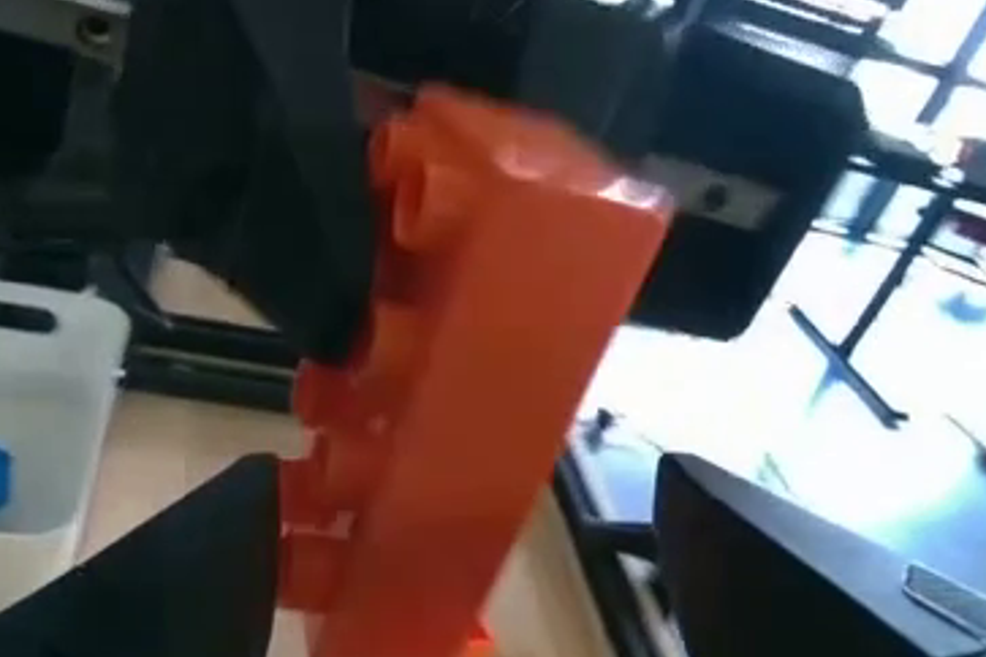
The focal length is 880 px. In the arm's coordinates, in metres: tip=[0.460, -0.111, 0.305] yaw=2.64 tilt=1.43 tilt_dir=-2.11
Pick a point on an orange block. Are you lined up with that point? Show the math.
Orange block: at (509, 362)
Spot straight below the gripper: (482, 489)
Offset right in the image ~ -0.004 m
Offset up in the image ~ 0.000 m
Image right, in the arm's axes = (cos(yaw), sin(yaw)) = (cos(2.64), sin(2.64)) = (-0.877, 0.481)
Image up, in the arm's axes = (-sin(yaw), cos(yaw)) = (-0.481, -0.877)
Move = offset right * image right + offset up * image up = -0.004 * (-0.877, 0.481) + 0.000 * (-0.481, -0.877) = (0.004, -0.002) m
New position = tip + move = (0.460, -0.111) + (0.004, -0.002) = (0.464, -0.113) m
Distance to move = sqrt(0.004**2 + (-0.002)**2) = 0.004 m
Lined up (within 0.02 m)? 0.004 < 0.02, so yes
